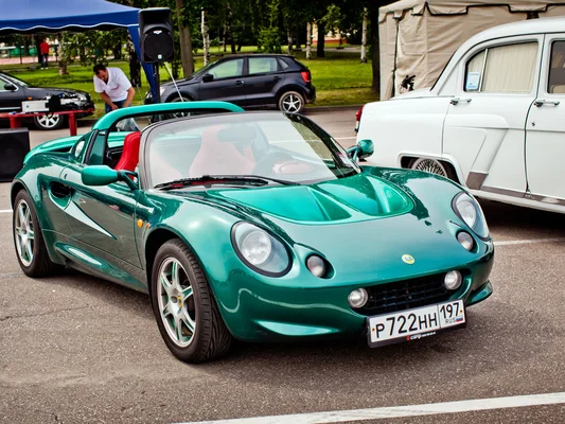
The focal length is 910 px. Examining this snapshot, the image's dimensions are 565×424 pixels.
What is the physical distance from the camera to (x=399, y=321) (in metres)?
4.33

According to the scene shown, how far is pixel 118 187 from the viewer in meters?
5.62

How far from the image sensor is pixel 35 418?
405 cm

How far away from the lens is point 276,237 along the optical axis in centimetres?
443

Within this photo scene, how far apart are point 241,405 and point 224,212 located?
1.01 m

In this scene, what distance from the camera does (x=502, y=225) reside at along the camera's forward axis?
833 cm

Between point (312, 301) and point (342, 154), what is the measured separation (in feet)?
6.08

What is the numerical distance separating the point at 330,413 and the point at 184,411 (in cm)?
65

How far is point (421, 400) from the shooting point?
409 cm

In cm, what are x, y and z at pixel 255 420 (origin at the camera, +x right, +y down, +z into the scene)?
(-12, 90, 393)

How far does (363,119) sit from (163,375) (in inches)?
195

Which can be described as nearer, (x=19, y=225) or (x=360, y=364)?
(x=360, y=364)

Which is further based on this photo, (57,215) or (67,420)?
(57,215)

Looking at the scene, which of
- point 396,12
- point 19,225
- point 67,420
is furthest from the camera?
point 396,12

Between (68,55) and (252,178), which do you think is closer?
(252,178)

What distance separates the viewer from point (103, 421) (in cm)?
399

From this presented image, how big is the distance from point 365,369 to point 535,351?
927 millimetres

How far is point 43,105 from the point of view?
17029 mm

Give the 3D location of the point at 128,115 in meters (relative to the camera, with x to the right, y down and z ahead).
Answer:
(-1.07, -0.68, 6.32)

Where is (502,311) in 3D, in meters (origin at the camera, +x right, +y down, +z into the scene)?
(1.34, 0.60, 5.51)

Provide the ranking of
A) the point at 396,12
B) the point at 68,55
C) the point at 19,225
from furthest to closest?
the point at 68,55
the point at 396,12
the point at 19,225

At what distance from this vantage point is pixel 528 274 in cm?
648

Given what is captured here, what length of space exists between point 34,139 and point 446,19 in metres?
8.87
